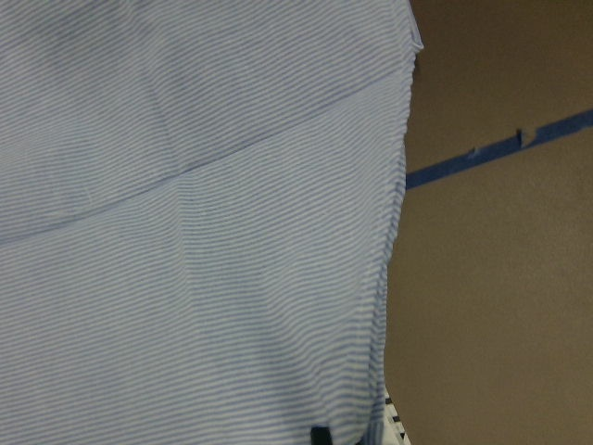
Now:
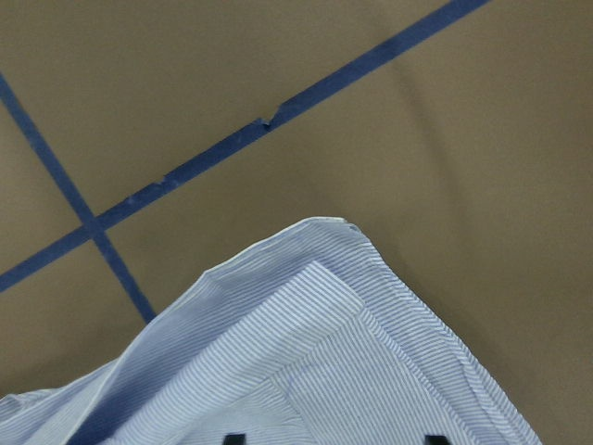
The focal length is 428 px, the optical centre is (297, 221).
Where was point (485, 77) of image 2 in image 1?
out of view
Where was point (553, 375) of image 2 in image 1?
out of view
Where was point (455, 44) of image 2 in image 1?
out of view
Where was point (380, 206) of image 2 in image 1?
out of view
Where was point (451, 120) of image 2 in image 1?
out of view
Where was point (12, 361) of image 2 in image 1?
out of view
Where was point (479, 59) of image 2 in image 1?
out of view
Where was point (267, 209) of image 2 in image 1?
out of view
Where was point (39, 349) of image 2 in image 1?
out of view
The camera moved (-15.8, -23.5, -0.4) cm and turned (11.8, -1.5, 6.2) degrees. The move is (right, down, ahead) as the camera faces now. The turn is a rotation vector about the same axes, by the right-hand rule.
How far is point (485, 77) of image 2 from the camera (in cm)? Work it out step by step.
Match in image 1: out of view, so can't triangulate
Depth by eye ≈ 21.6 cm
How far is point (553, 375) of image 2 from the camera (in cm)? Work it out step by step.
Match in image 1: out of view, so can't triangulate
Depth by eye ≈ 23.8 cm
